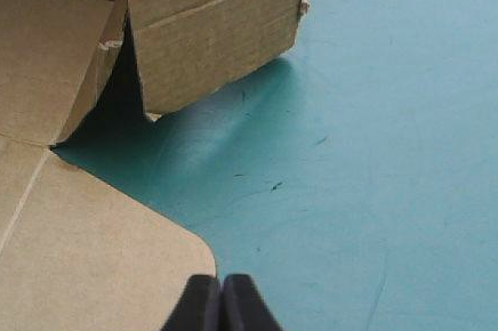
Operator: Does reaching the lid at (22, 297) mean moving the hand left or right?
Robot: left
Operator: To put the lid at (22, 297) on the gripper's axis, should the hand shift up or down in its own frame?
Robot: down
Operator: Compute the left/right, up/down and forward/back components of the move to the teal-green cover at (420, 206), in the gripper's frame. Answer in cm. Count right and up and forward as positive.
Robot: 9.1, -3.3, 12.9
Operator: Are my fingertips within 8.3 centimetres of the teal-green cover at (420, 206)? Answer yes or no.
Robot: No
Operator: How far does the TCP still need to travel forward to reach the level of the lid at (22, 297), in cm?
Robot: 10.4
